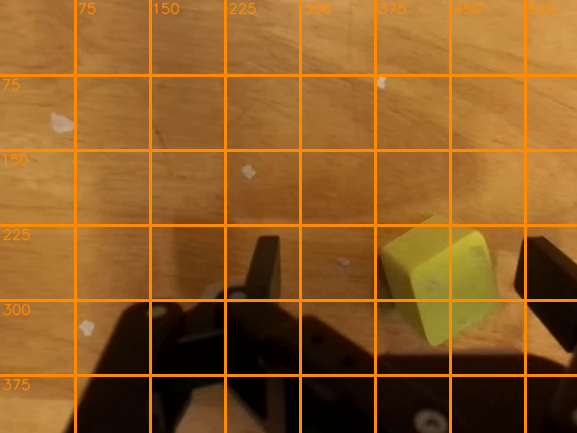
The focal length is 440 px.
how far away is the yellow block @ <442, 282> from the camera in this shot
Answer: 15.3 cm
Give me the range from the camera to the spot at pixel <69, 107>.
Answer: 16.1 cm
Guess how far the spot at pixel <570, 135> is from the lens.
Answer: 17.9 cm
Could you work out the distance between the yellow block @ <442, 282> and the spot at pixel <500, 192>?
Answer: 5.6 cm
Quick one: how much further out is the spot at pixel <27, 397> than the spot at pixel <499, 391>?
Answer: 9.4 cm
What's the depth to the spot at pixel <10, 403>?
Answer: 17.6 cm
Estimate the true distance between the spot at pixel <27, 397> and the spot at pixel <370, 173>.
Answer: 15.7 cm
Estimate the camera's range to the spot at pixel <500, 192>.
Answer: 18.0 cm
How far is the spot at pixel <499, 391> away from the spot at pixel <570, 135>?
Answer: 14.2 cm
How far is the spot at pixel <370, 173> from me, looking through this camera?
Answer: 17.4 cm
